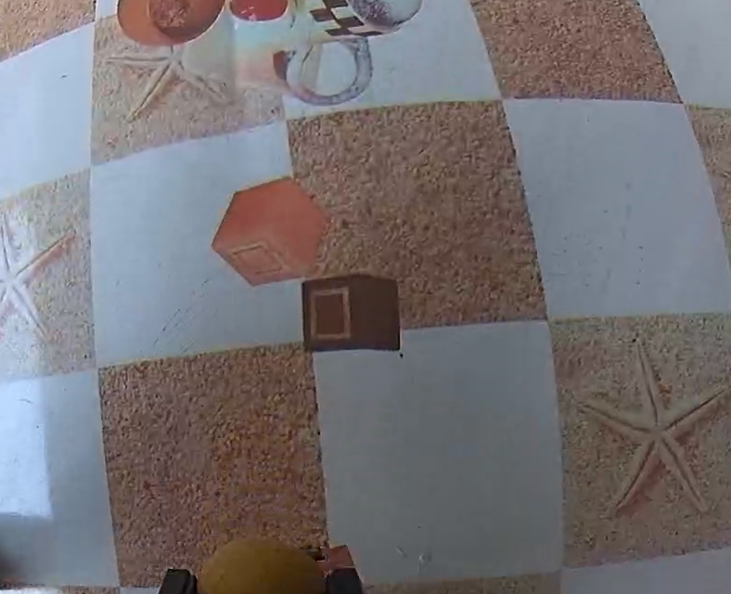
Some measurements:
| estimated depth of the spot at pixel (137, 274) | 183 millimeters |
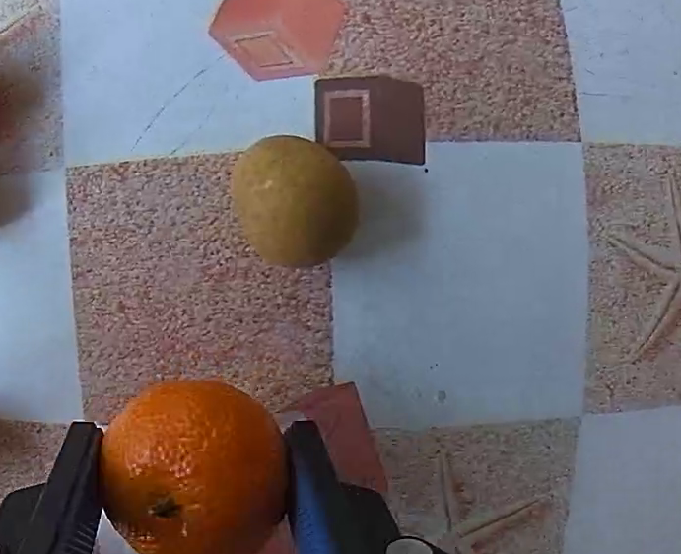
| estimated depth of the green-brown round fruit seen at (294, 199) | 134 millimeters |
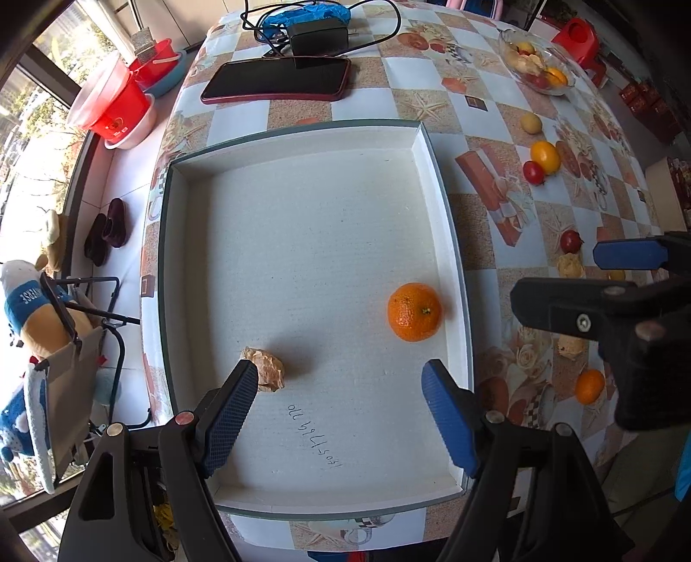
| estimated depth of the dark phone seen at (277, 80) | 198 millimeters |
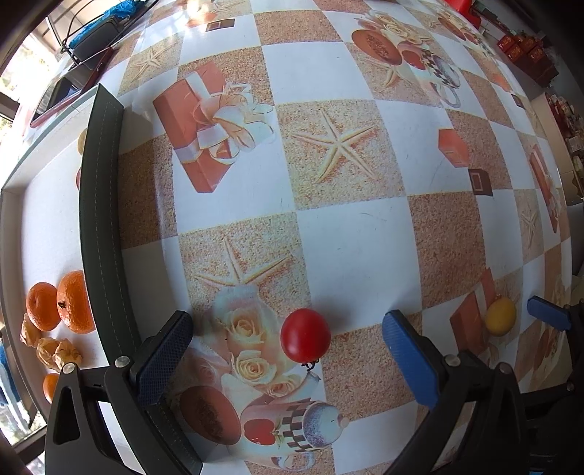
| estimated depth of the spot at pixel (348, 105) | 107 millimeters |
